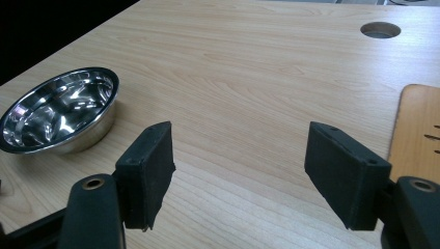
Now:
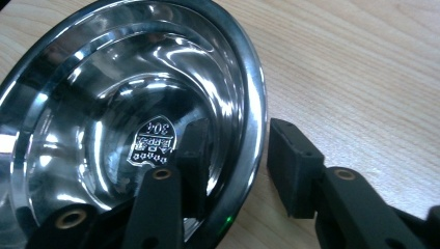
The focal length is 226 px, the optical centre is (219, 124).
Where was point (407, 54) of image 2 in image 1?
[188, 89]
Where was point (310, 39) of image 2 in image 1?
[158, 87]
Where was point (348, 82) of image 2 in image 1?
[167, 99]
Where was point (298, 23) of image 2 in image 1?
[155, 82]
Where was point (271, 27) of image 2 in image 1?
[145, 84]
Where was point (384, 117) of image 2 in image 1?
[175, 107]
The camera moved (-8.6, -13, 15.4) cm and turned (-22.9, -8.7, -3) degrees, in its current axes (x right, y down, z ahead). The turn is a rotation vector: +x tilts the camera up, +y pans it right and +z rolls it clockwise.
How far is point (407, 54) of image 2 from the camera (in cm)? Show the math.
Same point in image 1: (188, 89)
Lens distortion: small
Without the rotation = (188, 89) rotated by (22.9, 8.7, 3) degrees = (226, -16)
Shift in x = 226 − 407 = -181 px
Pixels from centre = 226 − 219 = 7 px
Depth = (focal length × move right − pixels from centre × move ahead) ÷ shift = (226 × (-8.6) − 7 × 15.4) ÷ (-181) = (-1943.6 − 107.8) ÷ (-181) = -2051.4 ÷ (-181) = 11.3 cm
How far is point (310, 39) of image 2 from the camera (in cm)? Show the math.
Same point in image 1: (158, 87)
Lens distortion: small
Without the rotation = (158, 87) rotated by (22.9, 8.7, 3) degrees = (192, -18)
Shift in x = 192 − 310 = -118 px
Pixels from centre = 192 − 219 = -27 px
Depth = (focal length × move right − pixels from centre × move ahead) ÷ shift = (226 × (-8.6) − (-27) × 15.4) ÷ (-118) = (-1943.6 − (-415.8)) ÷ (-118) = -1527.8 ÷ (-118) = 12.9 cm
